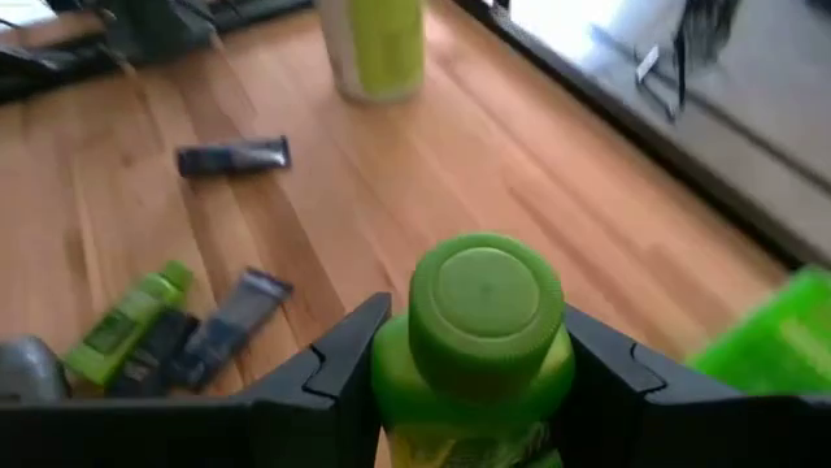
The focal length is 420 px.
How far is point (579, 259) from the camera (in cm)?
34.6
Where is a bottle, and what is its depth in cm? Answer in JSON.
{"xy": [96, 358], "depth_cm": 28.6}
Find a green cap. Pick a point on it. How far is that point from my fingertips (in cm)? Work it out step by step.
Where the fingertips would meet: pixel (464, 304), depth ≈ 10.9 cm
Green cap: pixel (486, 293), depth ≈ 6.2 cm
Ahead = object depth − fingertip depth = 6.2 − 10.9 = -4.7 cm
Right of the fingertips ≈ -0.1 cm
Down from the fingertips ≈ -1.0 cm
Distance = √(ahead² + right² + down²) = √((-4.7)² + (-0.1)² + (-1.0)²) = 4.8 cm
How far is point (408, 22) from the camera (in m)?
0.40
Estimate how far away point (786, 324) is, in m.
0.27
